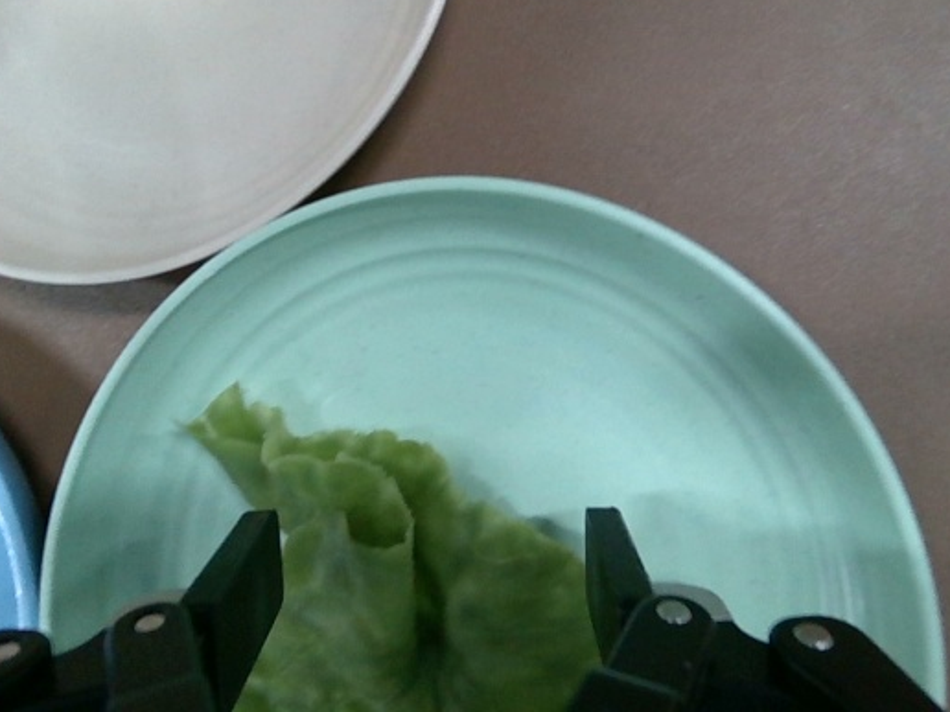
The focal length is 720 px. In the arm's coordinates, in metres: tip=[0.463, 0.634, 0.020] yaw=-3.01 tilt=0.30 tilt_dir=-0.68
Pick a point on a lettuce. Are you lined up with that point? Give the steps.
Lettuce: at (382, 565)
Where the gripper would land: (432, 532)
Gap right in the picture ≈ -0.008 m
Gap up in the picture ≈ -0.004 m
Picture right, in the arm's axes = (cos(yaw), sin(yaw)) = (cos(-3.01), sin(-3.01)) = (-0.991, -0.131)
Picture up, in the arm's axes = (-sin(yaw), cos(yaw)) = (0.131, -0.991)
Move = gap right × picture right + gap up × picture up = -0.008 × (-0.991, -0.131) + (-0.004) × (0.131, -0.991) = (0.007, 0.005) m
Goal = tip + move = (0.463, 0.634) + (0.007, 0.005) = (0.470, 0.639) m
Length of the move = √(0.007² + 0.005²) = 0.009 m
Lined up (within 0.02 m)? 0.009 < 0.02, so yes
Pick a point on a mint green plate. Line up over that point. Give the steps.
Mint green plate: at (623, 344)
Where the gripper would land: (432, 532)
Gap right in the picture ≈ 0.044 m
Gap up in the picture ≈ 0.043 m
Picture right, in the arm's axes = (cos(yaw), sin(yaw)) = (cos(-3.01), sin(-3.01)) = (-0.991, -0.131)
Picture up, in the arm's axes = (-sin(yaw), cos(yaw)) = (0.131, -0.991)
Move = gap right × picture right + gap up × picture up = 0.044 × (-0.991, -0.131) + 0.043 × (0.131, -0.991) = (-0.038, -0.048) m
Goal = tip + move = (0.463, 0.634) + (-0.038, -0.048) = (0.425, 0.586) m
Length of the move = √((-0.038)² + (-0.048)²) = 0.061 m
Lined up before moving (within 0.02 m)? 0.061 ≥ 0.02, so no
